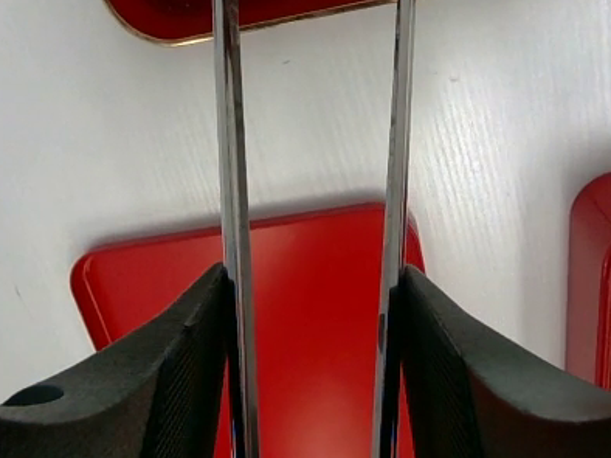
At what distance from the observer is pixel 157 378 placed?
0.083 meters

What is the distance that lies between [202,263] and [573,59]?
20.3cm

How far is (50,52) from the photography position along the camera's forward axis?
0.286 metres

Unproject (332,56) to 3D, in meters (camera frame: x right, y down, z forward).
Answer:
(0.012, -0.077, 0.267)

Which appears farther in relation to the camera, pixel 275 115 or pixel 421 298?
pixel 275 115

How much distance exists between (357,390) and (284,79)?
0.173 meters

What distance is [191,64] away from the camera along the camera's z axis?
0.278 metres

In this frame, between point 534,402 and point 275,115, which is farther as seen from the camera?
point 275,115

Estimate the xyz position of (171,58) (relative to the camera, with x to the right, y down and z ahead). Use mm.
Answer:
(-61, -78, 279)

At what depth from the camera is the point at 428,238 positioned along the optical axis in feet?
0.977

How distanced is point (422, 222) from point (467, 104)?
61 millimetres

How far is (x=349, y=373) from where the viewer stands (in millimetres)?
333

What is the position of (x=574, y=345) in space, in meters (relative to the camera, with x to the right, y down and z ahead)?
(0.131, 0.056, 0.292)

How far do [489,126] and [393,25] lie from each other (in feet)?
0.205

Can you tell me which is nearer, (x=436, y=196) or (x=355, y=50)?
(x=355, y=50)

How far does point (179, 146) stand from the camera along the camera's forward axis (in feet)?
0.973

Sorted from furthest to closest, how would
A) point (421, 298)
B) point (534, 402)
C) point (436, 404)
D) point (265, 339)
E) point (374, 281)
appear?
point (265, 339), point (374, 281), point (421, 298), point (436, 404), point (534, 402)

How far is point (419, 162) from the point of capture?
0.926 feet

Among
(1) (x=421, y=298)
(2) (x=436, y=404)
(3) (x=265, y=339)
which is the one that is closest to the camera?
(2) (x=436, y=404)

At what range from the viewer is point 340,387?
0.339 metres

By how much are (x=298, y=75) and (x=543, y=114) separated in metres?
0.111

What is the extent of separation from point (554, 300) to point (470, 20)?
145 millimetres

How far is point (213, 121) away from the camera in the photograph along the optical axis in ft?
0.946
